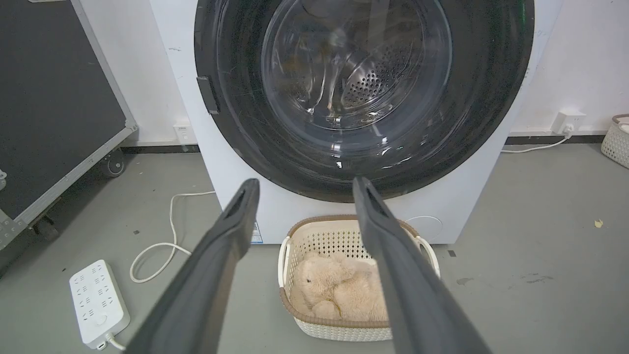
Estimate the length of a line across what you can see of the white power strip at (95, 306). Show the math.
Actual size ≈ 11.2 cm
Edges: (75, 314), (122, 296)
Size in pixels = √((122 − 75)² + (314 − 296)²) = 50 px
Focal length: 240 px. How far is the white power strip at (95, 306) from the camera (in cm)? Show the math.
Depth = focal length × actual size / size in pixels = 240 × 11.2 / 50 = 53.8 cm
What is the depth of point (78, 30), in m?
0.80
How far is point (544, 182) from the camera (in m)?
0.85
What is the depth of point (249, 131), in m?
0.43
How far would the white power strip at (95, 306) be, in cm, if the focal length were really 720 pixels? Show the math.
Depth = focal length × actual size / size in pixels = 720 × 11.2 / 50 = 161.3 cm
